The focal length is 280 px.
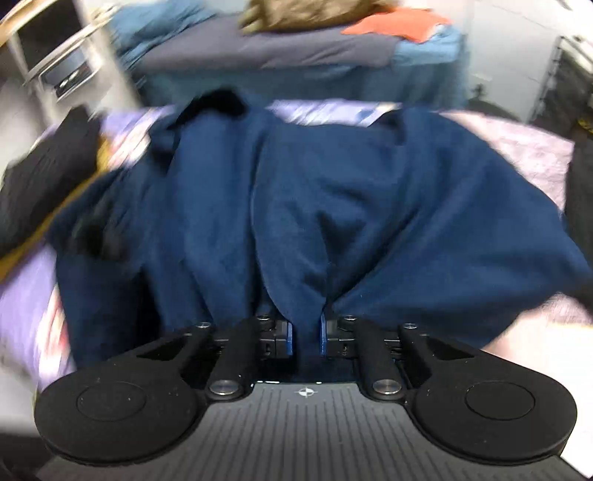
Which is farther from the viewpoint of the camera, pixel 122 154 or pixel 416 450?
pixel 122 154

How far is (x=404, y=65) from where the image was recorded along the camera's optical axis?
0.593 metres

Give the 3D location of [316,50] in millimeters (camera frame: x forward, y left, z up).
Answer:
(663, -29, 580)

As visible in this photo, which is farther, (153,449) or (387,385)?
(387,385)

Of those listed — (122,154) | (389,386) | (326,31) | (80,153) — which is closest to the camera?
(389,386)

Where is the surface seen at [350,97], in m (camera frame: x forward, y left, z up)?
(0.731, -0.130, 0.448)

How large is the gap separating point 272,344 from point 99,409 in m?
0.062

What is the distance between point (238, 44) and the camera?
0.822 meters

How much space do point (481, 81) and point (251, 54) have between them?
104.7cm

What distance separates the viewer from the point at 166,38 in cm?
113.9

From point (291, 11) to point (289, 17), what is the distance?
0.052 metres

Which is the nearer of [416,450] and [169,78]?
[416,450]

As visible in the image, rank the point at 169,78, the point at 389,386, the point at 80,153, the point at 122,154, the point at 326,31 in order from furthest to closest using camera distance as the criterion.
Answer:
the point at 169,78
the point at 326,31
the point at 122,154
the point at 80,153
the point at 389,386

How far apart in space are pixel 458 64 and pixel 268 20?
723 mm

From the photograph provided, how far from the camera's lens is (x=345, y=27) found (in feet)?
2.232

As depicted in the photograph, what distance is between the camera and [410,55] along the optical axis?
0.570 meters

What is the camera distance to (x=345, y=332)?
3.80 inches

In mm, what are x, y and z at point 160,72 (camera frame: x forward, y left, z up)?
(1024, 719, 863)

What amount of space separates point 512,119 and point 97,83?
1.699 metres

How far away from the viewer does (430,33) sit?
57.8 centimetres

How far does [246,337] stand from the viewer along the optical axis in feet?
0.270

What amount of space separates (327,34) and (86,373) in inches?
36.68

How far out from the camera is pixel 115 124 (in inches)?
23.86
